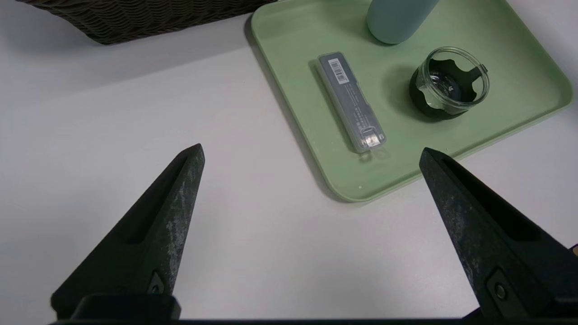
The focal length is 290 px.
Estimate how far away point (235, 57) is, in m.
0.346
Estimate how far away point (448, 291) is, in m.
0.292
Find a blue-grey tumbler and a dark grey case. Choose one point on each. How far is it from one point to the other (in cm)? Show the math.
Blue-grey tumbler: at (397, 20), depth ≈ 33.8 cm
Dark grey case: at (351, 102), depth ≈ 32.7 cm
Offset in the image plane ≈ 11.3 cm
Depth offset = 33.8 - 32.7 = 1.1 cm
Straight-line distance = √(offset in the image plane² + depth offset²) = √(11.3² + 1.1²) = 11.4 cm
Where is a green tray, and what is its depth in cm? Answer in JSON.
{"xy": [519, 41], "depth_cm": 42.0}
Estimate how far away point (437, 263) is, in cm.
30.0
